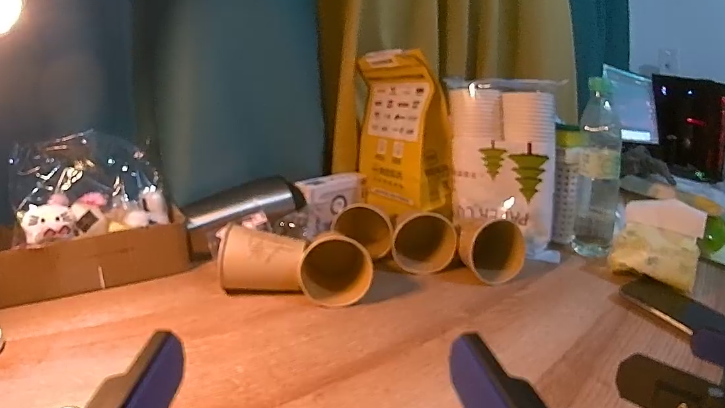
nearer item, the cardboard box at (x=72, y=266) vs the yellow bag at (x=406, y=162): The cardboard box.
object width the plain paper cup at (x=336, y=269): 2.8 inches.
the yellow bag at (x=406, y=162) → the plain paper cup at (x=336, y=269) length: 8.3 inches.
